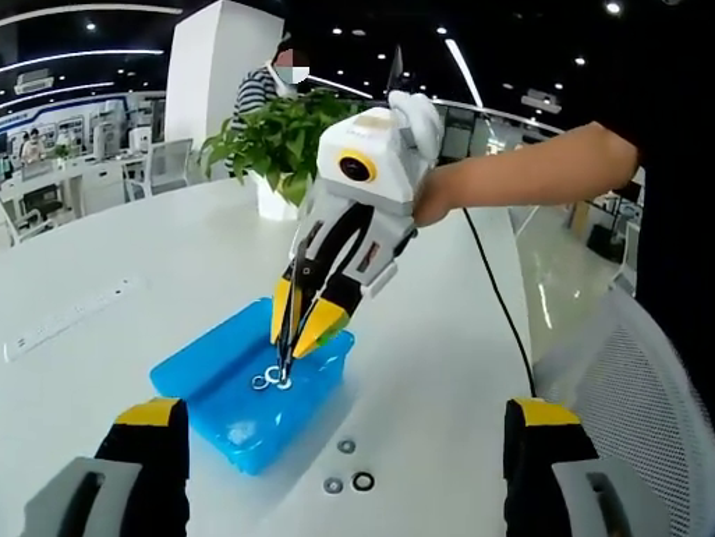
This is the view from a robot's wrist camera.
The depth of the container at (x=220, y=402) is 0.239 metres.
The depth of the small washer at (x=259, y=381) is 0.275 metres.
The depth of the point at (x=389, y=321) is 0.404 metres.
